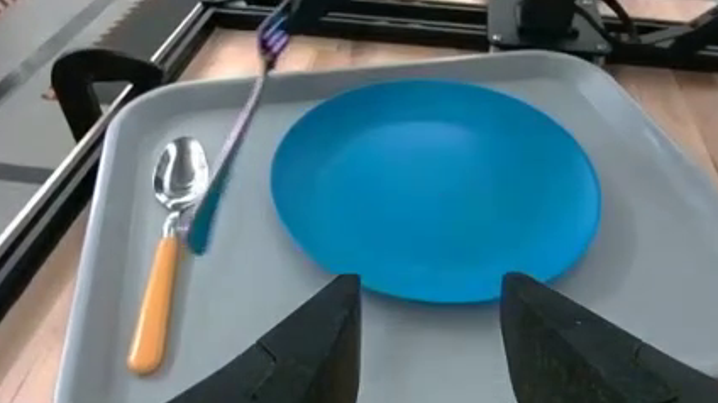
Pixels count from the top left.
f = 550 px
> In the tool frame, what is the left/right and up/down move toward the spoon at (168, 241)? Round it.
left: 16cm, then down: 10cm
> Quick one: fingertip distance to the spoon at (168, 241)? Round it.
~32cm
